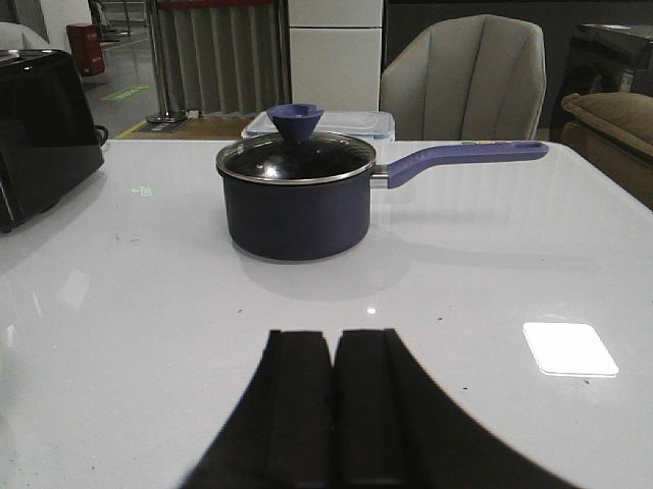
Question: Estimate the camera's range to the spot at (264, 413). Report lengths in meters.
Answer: 0.083 meters

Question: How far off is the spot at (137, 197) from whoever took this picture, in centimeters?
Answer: 67.2 centimeters

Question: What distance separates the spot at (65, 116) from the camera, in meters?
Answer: 0.657 meters

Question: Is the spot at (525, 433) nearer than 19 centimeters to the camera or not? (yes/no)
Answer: no

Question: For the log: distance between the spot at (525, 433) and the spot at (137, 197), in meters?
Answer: 0.544 meters

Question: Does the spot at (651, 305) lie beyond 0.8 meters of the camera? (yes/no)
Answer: no

